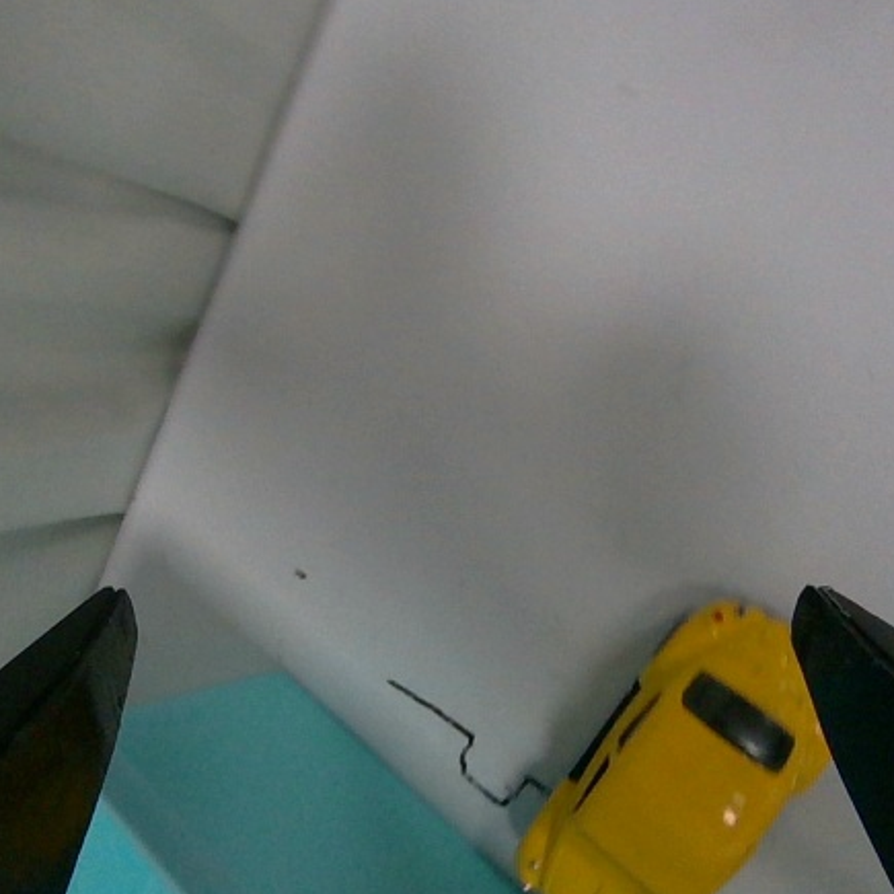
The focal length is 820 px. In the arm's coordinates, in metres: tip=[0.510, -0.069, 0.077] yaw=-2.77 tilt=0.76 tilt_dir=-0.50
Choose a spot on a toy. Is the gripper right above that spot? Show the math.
Toy: at (675, 759)
Spot straight below the gripper: (683, 514)
Offset right in the image ≈ 0.006 m
Offset up in the image ≈ -0.056 m
Image right, in the arm's axes = (cos(yaw), sin(yaw)) = (cos(-2.77), sin(-2.77)) = (-0.932, -0.363)
Image up, in the arm's axes = (-sin(yaw), cos(yaw)) = (0.363, -0.932)
Move = offset right * image right + offset up * image up = 0.006 * (-0.932, -0.363) + (-0.056) * (0.363, -0.932) = (-0.026, 0.050) m
New position = tip + move = (0.510, -0.069) + (-0.026, 0.050) = (0.484, -0.019) m
Length of the move = sqrt((-0.026)^2 + 0.050^2) = 0.056 m
Lined up (within 0.02 m)? 0.056 >= 0.02, so no
